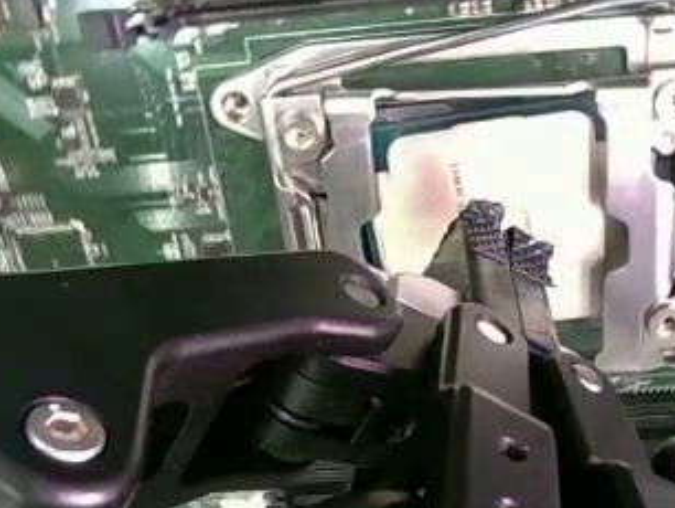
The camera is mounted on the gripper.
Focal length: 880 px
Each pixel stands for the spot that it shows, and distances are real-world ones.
What's the length of the vector from the point at column 448, row 157 to the point at column 658, row 166?
~0.04 m
Please compute the straight-line distance between the point at column 162, row 438 and the cpu cover at column 669, row 210.
~0.10 m
What distance separates the cpu cover at column 669, row 210 from the camera?
~0.16 m
what is distance between the point at column 241, row 378 and the point at column 484, row 96
~0.08 m
Out of the point at column 484, row 96 and the point at column 241, row 378, which one is the farther away?
the point at column 484, row 96
